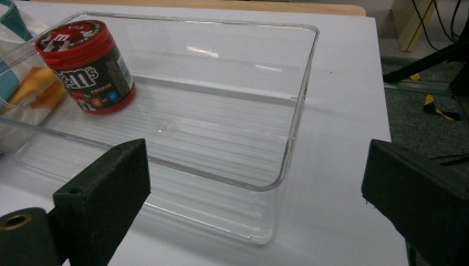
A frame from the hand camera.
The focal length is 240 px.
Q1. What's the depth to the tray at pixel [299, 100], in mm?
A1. 246 mm

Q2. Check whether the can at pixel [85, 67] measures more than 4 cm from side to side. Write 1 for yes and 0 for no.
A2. 1

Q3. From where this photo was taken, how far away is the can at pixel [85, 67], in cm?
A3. 21.6 cm

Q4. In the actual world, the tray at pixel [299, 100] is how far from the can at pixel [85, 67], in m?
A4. 0.205 m

